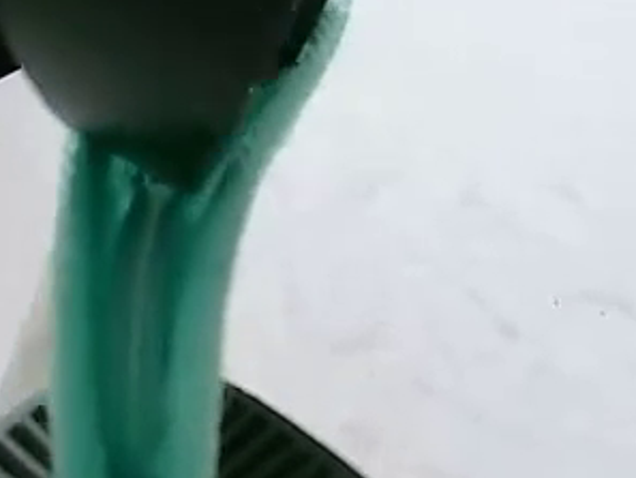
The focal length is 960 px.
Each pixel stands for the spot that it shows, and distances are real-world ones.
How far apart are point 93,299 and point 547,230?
27.9cm

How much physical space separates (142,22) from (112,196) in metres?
0.030

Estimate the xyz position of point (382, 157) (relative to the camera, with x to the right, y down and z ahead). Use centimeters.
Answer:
(2.7, -3.5, 41.5)

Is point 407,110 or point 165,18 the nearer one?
point 165,18

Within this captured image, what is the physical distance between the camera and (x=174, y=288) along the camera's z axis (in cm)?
10.8

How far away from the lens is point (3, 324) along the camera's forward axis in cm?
37.2

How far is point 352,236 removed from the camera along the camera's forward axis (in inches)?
14.93

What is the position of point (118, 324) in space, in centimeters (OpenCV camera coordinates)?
(-2.2, 1.0, 10.7)

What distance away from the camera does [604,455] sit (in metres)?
0.290

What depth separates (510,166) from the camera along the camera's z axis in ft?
1.303

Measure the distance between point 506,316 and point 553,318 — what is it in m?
0.015

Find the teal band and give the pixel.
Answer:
[138, 331]

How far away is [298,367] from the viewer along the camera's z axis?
332 millimetres

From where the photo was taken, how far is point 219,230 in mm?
109

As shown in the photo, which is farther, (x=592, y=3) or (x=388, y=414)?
(x=592, y=3)

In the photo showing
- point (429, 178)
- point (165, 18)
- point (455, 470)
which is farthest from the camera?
point (429, 178)

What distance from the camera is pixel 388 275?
0.359m

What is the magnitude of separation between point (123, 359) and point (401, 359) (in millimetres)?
228
